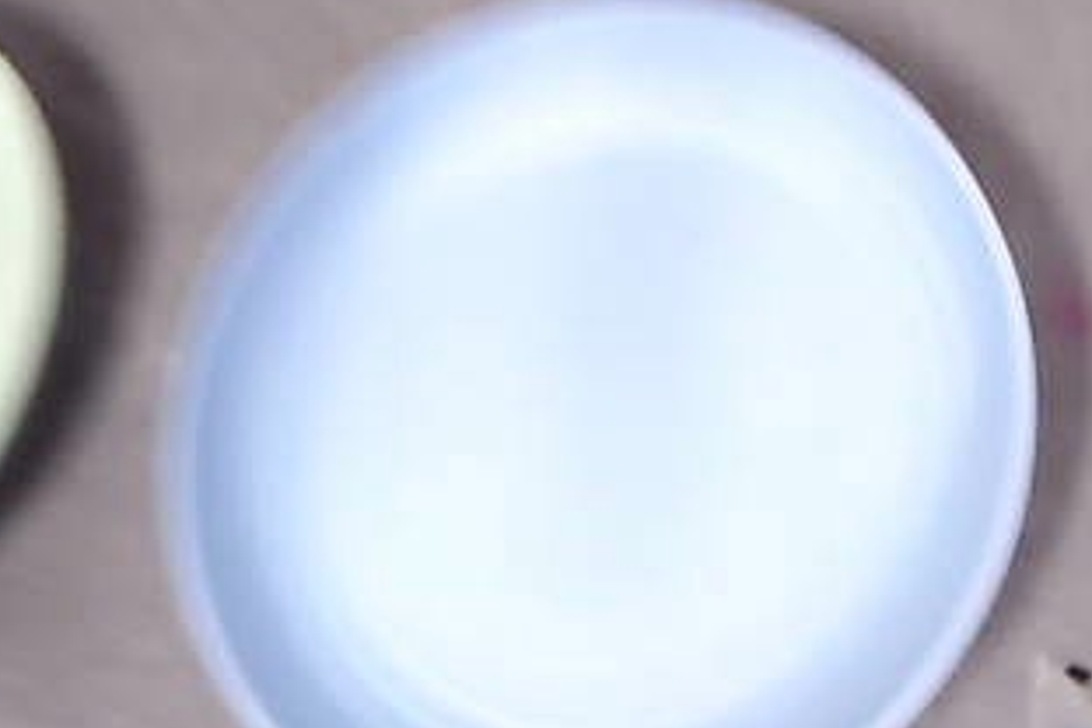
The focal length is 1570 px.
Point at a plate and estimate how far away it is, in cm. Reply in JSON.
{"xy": [600, 432], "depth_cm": 37.0}
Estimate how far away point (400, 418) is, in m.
0.39
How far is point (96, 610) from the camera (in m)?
0.41
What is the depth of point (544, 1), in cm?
40.8
